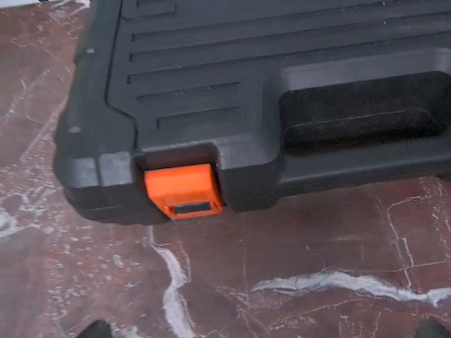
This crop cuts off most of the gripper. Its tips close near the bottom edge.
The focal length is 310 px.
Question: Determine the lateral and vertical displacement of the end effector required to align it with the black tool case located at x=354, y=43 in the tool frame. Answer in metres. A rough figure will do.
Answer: right 0.06 m; up 0.06 m

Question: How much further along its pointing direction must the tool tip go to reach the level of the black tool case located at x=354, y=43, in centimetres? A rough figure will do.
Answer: 14 cm

